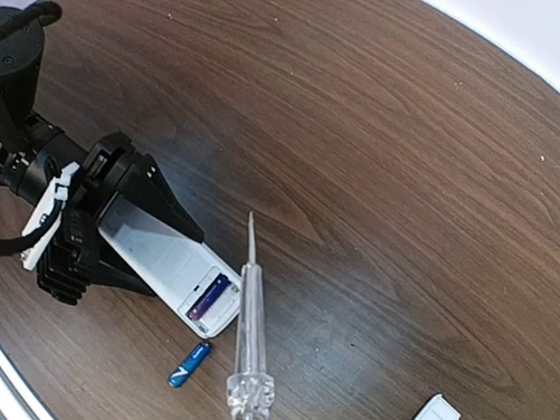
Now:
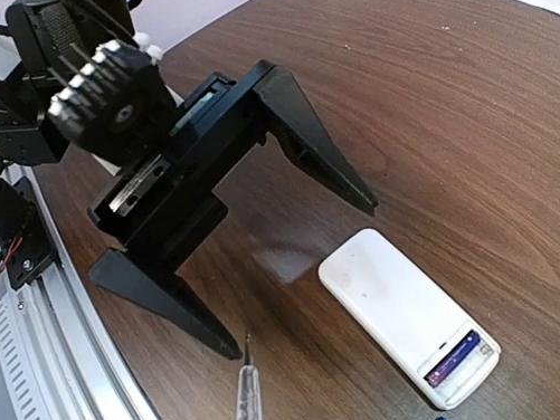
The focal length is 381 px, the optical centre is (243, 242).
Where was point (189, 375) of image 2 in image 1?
[21, 316]
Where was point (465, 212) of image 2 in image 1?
[237, 175]
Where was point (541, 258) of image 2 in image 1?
[302, 215]
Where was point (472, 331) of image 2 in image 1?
[220, 275]
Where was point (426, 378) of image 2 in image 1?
[187, 314]
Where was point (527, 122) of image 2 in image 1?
[318, 91]
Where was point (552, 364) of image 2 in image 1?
[302, 304]
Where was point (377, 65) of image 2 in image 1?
[191, 36]
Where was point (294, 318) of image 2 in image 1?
hidden
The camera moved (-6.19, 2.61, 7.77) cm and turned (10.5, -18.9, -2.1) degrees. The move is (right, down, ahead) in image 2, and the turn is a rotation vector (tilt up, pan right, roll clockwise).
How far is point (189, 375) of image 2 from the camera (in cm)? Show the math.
Same point in image 1: (21, 316)
Lens distortion: too large to triangulate
Depth by eye ≈ 26.3 cm
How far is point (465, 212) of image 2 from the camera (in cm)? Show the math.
Same point in image 1: (237, 175)
Lens distortion: too large to triangulate
Depth by eye ≈ 25.9 cm
